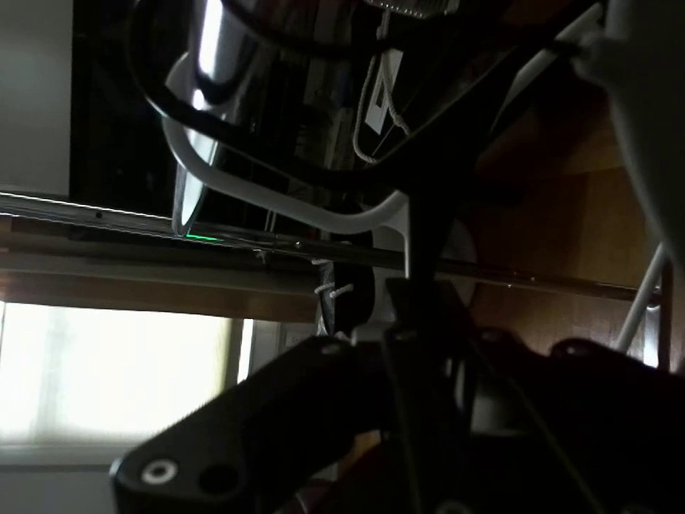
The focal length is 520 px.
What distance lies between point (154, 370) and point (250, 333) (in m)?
0.463

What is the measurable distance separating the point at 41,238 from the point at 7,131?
1.371 feet

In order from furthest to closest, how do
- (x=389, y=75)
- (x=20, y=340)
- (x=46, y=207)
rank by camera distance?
1. (x=20, y=340)
2. (x=389, y=75)
3. (x=46, y=207)

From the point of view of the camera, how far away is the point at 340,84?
1.853m

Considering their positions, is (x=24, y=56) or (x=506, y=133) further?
(x=24, y=56)

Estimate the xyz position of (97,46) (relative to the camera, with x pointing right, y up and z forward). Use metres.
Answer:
(-0.856, 0.736, 1.800)

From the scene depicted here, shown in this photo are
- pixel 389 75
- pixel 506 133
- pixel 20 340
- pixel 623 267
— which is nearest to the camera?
pixel 623 267

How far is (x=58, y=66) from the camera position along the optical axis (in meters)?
1.912

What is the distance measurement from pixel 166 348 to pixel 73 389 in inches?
16.45

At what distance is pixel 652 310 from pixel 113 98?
177.2 cm

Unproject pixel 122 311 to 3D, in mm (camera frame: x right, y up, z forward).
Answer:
(-882, -219, 2064)

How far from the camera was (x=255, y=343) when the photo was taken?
2501 mm

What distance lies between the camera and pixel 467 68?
1043 mm

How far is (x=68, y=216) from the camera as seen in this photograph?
1.958 ft

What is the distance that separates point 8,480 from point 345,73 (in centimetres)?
211.0

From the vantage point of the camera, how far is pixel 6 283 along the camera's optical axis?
6.413ft

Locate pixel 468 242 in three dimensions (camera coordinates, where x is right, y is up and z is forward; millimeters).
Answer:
(379, 44, 1601)

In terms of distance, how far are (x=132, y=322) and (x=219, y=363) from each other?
1.428 feet

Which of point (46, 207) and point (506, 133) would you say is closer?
point (46, 207)

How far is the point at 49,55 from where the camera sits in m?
1.891

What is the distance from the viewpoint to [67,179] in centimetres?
199.4

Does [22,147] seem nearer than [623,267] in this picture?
No

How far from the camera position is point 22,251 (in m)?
2.001
